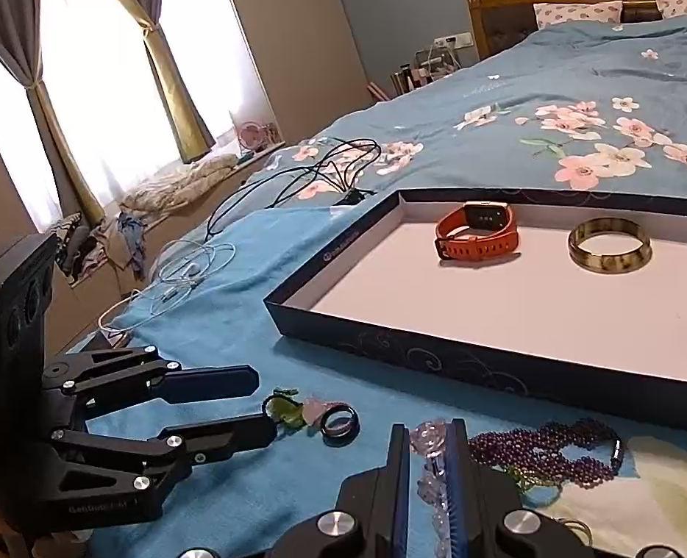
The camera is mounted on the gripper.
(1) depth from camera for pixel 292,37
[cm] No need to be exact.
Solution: 252 centimetres
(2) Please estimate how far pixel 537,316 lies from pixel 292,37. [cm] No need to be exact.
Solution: 276 centimetres
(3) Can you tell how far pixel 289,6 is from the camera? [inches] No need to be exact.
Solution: 96 inches
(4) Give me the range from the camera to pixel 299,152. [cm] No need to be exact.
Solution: 128 centimetres
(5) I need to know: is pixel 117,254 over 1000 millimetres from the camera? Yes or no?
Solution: yes
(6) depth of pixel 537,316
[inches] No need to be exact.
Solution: 10 inches
